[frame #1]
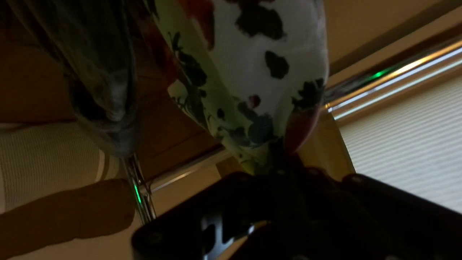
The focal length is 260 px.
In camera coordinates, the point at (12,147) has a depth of 34.2 inches.
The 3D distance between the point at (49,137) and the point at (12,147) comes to 4.5 inches.
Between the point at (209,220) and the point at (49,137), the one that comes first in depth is the point at (209,220).
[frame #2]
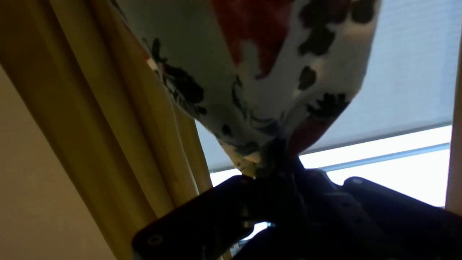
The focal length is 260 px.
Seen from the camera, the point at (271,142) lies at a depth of 4.5 inches.
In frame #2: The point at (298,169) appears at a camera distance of 5.2 inches.
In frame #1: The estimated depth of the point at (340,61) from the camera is 42.2 inches.
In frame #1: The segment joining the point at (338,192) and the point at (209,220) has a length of 2.0 inches.
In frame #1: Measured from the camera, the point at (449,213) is 3.9 inches away.
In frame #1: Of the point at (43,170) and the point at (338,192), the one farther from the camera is the point at (43,170).
